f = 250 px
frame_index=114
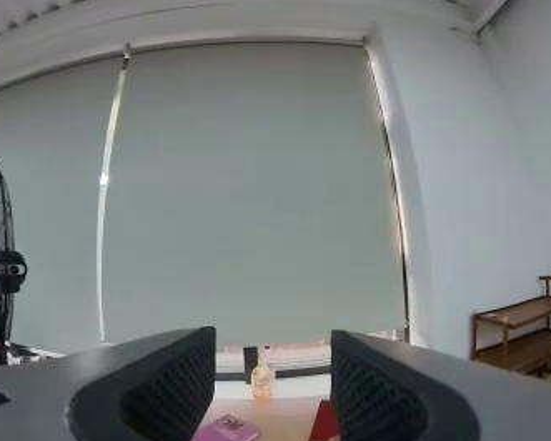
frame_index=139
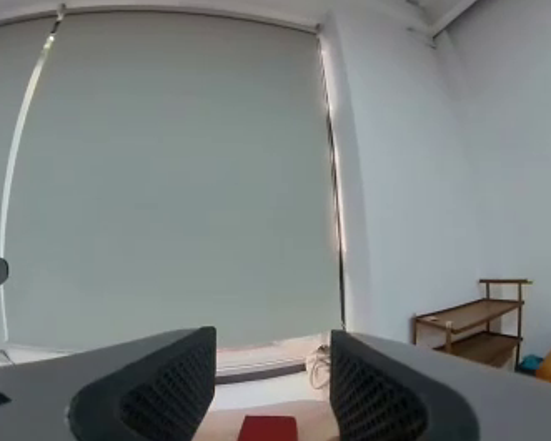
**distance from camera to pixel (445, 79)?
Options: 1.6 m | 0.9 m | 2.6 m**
1.6 m

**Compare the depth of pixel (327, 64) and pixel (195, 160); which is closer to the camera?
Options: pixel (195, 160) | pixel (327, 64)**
pixel (195, 160)

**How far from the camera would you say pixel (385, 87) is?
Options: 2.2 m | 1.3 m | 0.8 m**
1.3 m

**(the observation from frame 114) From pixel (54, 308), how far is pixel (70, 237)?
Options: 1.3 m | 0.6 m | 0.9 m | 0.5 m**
0.5 m

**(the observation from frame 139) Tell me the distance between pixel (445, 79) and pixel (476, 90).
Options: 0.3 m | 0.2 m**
0.3 m

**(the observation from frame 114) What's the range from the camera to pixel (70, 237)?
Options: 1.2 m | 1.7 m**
1.2 m

